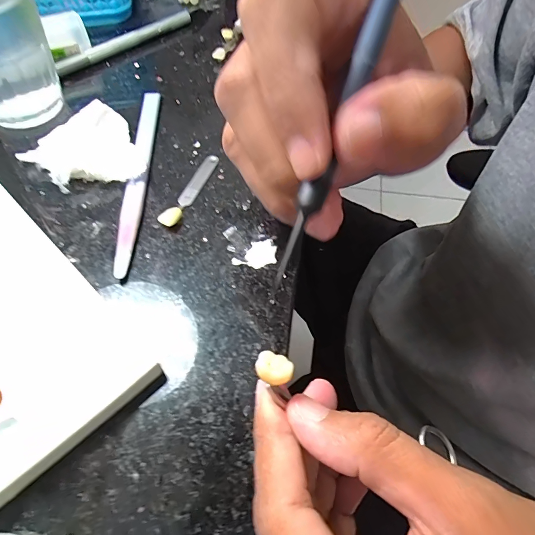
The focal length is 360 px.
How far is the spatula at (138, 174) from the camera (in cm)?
19.0
